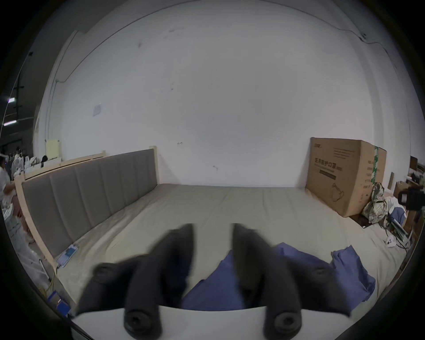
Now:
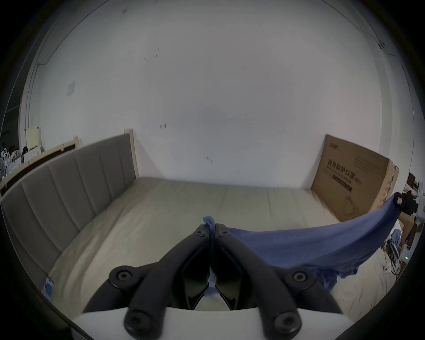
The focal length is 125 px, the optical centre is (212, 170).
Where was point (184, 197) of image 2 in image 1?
[196, 194]
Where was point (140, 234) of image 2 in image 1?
[163, 213]
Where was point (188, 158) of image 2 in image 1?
[199, 167]
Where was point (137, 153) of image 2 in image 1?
[159, 164]
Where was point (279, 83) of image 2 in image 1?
[264, 103]
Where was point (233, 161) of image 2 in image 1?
[233, 167]
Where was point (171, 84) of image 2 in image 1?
[184, 112]
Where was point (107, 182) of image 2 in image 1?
[137, 182]
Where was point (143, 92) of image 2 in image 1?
[163, 118]
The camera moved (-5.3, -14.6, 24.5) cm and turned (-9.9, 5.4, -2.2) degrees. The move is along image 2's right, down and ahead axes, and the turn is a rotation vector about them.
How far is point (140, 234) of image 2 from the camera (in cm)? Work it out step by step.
Match in image 1: (163, 213)
Lens distortion: too large to triangulate
Estimated depth ≈ 42.8 cm
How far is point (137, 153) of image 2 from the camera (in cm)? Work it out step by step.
Match in image 1: (159, 164)
Lens distortion: too large to triangulate
Estimated depth ≈ 86.9 cm
